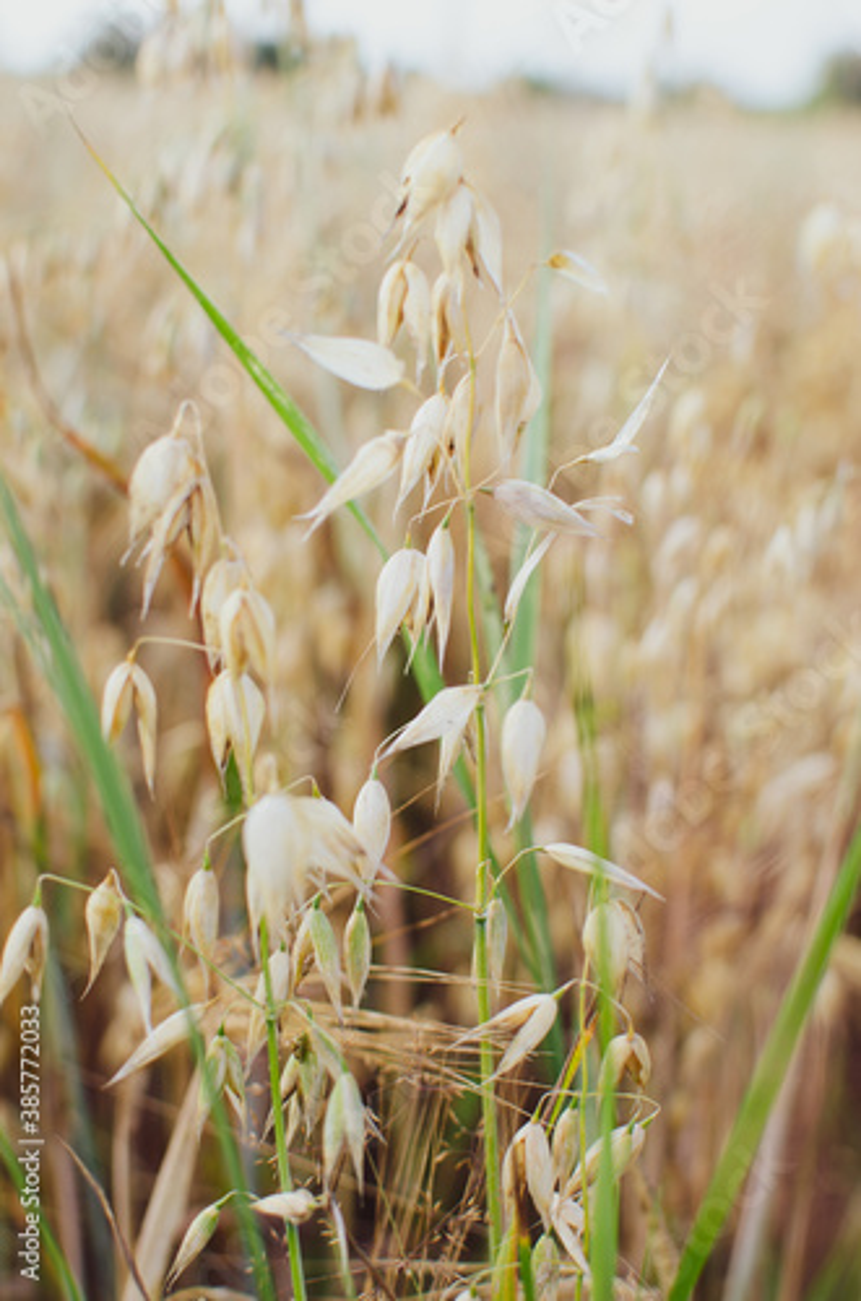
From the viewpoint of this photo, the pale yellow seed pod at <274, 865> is 21.9 cm away.
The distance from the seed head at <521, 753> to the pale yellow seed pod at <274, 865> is 6.0 cm.
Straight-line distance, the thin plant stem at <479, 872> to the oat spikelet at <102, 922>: 7.6 cm.
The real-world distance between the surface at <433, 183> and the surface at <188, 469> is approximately 6.6 cm.
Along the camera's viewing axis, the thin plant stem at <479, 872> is 24.4 cm out.
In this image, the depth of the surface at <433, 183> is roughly 24.1 cm.
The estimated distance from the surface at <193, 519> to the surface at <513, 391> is 6.2 cm.
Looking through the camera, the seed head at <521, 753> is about 26.1 cm away.
